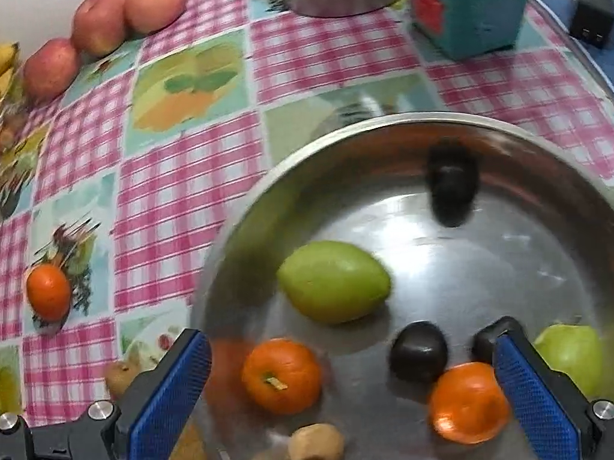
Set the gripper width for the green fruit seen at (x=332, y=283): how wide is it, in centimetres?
4.1 centimetres.

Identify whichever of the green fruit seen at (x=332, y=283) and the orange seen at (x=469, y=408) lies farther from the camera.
The green fruit.

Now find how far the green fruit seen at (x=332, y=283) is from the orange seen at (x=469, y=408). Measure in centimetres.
7.8 centimetres.

